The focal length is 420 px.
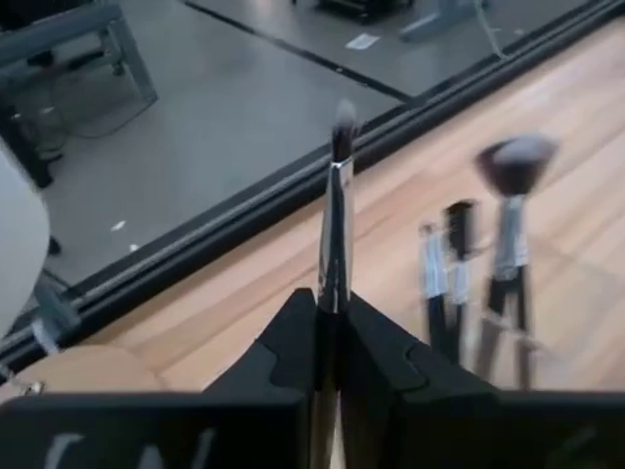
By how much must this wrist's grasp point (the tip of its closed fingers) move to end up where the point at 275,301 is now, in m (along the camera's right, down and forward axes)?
(-0.032, 0.032, 0.214)

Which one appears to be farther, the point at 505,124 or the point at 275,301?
the point at 505,124

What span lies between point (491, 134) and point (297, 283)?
258mm

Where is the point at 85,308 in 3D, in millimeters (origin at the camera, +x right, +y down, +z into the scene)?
(-179, 58, 320)

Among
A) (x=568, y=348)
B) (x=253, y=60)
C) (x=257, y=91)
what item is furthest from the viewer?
(x=253, y=60)

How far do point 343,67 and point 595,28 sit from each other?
2015mm

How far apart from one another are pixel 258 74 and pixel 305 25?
27.81 inches

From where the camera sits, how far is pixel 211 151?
203.9 cm

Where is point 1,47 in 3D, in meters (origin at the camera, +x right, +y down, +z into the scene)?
(-1.495, -0.900, 1.931)

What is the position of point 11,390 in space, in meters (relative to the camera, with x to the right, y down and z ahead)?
(-0.198, 0.102, 0.262)

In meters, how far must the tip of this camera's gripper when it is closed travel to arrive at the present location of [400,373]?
0.046

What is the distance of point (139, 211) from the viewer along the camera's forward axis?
5.892 feet

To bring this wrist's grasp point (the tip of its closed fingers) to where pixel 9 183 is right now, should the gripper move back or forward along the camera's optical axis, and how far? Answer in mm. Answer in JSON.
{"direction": "forward", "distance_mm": 40}

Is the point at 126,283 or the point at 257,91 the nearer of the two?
the point at 126,283

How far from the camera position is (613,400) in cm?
3.7

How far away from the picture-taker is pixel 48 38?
2038mm

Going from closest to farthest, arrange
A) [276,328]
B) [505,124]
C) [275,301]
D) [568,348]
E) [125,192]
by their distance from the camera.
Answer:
[276,328] → [568,348] → [275,301] → [505,124] → [125,192]

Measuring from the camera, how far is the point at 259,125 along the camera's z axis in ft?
7.023

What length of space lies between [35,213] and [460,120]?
0.421 metres

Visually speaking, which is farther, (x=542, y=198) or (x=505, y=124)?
(x=505, y=124)

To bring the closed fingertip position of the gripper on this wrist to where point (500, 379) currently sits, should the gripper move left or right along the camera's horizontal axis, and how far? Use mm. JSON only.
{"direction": "right", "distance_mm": 110}

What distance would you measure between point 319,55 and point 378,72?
0.458m

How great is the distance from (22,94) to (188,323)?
2.976 meters

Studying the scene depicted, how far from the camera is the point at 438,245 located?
215 mm

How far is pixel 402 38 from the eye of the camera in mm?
2579

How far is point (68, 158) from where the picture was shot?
85.07 inches

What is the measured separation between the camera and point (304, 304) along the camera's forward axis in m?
0.094
